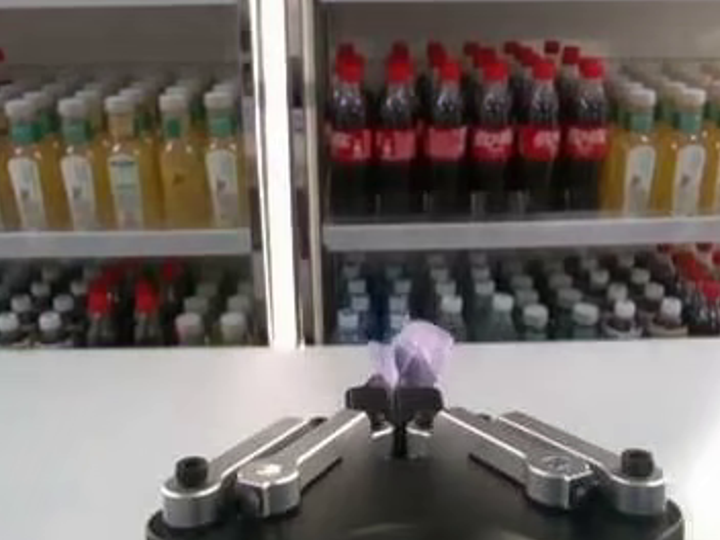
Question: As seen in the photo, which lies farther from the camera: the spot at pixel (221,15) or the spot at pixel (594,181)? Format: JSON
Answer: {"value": "spot at pixel (221,15)"}

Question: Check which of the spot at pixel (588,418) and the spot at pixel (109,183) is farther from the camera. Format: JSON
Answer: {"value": "spot at pixel (109,183)"}

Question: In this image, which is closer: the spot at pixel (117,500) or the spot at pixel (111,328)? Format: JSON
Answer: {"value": "spot at pixel (117,500)"}

